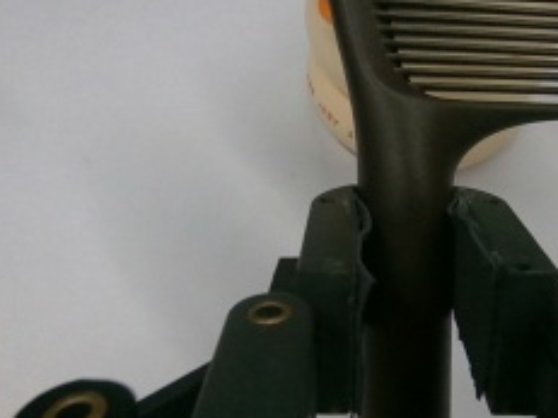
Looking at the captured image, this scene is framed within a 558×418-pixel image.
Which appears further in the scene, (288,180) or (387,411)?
(288,180)

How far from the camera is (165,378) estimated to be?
0.192 metres

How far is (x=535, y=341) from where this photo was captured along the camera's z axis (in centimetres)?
6.5

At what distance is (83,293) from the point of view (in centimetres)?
21.2

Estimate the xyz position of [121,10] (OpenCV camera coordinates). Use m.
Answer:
(-0.082, -0.106, 0.293)

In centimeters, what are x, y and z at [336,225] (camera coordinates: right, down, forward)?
(0.9, 0.3, 7.8)

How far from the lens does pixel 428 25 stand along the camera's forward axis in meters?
0.081

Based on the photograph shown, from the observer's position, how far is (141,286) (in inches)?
8.31

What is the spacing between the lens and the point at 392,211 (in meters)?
0.080

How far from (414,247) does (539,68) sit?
3.6 cm

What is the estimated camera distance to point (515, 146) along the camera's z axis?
231 mm

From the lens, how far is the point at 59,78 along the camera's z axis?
27.0cm

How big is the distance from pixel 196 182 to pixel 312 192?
0.164 feet

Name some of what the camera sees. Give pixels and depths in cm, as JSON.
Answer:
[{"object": "dark plastic comb", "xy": [452, 20], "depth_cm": 8.1}]

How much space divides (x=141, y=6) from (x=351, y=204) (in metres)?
0.251

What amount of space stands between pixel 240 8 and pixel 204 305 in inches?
6.64

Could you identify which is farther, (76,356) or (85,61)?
(85,61)

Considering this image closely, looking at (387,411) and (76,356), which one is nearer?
(387,411)
